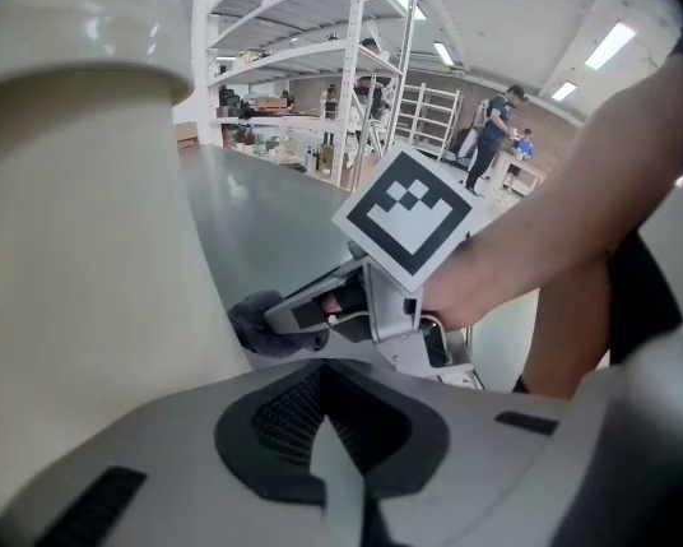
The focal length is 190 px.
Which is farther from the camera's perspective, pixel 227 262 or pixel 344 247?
pixel 344 247

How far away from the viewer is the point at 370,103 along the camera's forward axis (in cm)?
68.2

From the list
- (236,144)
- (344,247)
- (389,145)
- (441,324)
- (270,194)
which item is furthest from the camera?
(236,144)

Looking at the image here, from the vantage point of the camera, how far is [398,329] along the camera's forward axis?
11.7cm

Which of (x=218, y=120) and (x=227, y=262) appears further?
(x=218, y=120)

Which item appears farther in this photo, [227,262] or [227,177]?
[227,177]

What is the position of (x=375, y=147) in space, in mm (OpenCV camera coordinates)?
(247, -858, 1163)

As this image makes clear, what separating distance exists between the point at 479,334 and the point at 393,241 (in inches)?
20.07

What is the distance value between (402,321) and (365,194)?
0.078m

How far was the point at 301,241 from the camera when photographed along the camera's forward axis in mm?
586

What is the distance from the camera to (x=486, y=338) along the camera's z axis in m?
0.437

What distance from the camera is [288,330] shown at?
0.513 feet

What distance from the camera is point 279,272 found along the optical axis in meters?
0.479

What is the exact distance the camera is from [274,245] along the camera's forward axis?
0.553m

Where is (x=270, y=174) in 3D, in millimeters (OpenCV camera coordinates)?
(-419, -602, 1022)

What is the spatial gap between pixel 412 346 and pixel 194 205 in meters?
0.948

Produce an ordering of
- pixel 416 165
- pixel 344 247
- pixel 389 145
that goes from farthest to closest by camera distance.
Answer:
pixel 389 145 > pixel 344 247 > pixel 416 165

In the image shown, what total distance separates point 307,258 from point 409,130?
237.06 inches

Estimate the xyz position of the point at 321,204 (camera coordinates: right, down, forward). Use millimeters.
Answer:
(-82, -295, 787)

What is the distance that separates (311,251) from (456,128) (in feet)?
19.680

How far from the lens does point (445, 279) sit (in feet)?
0.403

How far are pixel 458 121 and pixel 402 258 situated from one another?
246.80 inches

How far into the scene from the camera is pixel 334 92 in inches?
44.84
